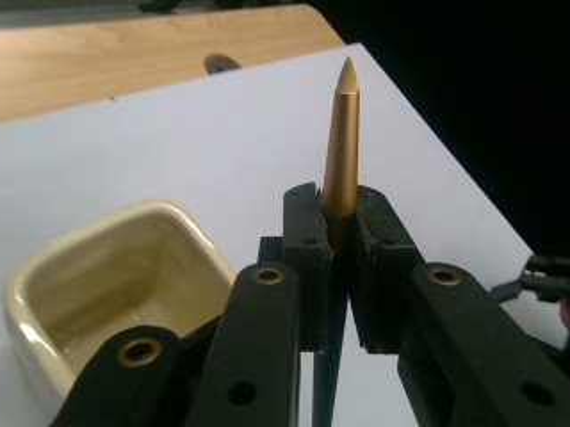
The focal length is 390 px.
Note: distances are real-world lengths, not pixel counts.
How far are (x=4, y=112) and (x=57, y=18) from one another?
1.20 metres

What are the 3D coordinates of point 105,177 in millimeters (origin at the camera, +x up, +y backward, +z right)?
(28, -293, -135)

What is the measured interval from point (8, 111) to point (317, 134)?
28.7 centimetres

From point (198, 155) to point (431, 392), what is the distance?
1.005 ft

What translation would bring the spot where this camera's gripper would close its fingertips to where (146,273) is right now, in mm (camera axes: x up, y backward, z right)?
(-35, -128, -97)

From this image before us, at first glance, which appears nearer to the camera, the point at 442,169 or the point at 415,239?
the point at 415,239

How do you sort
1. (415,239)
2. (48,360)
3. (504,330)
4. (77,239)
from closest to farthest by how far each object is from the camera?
(504,330)
(48,360)
(77,239)
(415,239)

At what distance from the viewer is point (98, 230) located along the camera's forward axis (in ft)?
0.54

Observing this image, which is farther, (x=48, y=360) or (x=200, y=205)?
(x=200, y=205)

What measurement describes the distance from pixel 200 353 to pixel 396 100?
55.6 centimetres

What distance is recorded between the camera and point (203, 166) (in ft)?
1.12

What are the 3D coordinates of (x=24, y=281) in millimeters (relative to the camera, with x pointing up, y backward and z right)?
(-25, -142, -95)

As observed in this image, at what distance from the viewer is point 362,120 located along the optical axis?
1.628ft

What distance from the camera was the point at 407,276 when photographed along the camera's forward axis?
0.251 feet

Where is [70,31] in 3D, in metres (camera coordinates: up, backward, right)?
(0.171, -0.364, -0.201)

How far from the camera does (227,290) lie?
0.596ft

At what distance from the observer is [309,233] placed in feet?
0.27

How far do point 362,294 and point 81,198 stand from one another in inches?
9.96

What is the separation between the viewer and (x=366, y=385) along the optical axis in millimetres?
316

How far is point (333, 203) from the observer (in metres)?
0.09

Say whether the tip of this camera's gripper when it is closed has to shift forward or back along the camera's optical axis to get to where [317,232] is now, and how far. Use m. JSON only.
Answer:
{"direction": "back", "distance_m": 0.027}

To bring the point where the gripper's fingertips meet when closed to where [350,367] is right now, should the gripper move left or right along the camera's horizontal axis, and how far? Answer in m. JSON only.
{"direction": "right", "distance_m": 0.042}

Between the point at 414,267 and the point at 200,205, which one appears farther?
the point at 200,205

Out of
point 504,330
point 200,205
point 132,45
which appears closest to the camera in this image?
point 504,330

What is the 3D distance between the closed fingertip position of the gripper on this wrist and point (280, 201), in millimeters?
254

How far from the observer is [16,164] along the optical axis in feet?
0.87

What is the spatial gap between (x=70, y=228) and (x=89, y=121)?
9.4 centimetres
